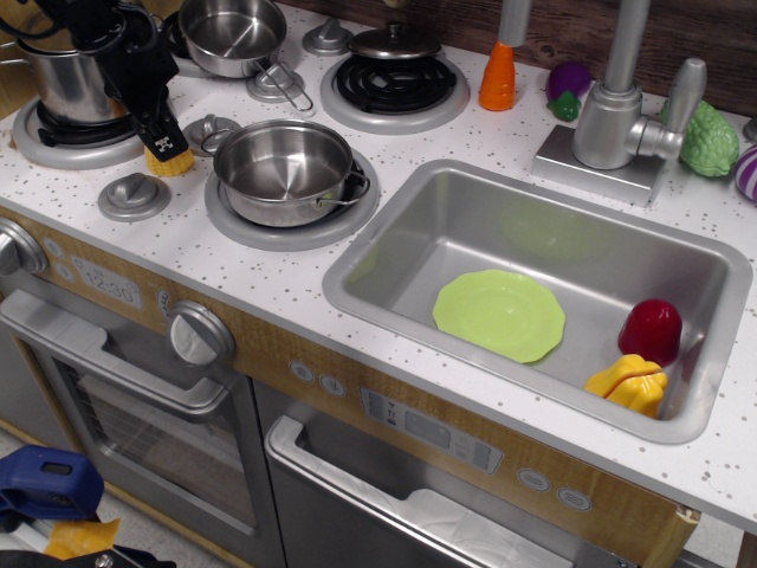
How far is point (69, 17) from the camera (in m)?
0.456
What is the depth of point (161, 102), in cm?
56.2
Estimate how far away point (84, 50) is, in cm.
47.2
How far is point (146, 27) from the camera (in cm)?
47.9
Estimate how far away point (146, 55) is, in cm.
49.3
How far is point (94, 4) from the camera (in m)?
0.455
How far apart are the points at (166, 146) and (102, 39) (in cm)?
8.0
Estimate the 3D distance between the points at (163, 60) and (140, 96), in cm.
3.0
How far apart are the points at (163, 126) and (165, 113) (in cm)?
1.0
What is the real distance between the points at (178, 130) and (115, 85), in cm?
5.3
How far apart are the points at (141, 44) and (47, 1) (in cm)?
6.1
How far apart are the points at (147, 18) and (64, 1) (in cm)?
5.3
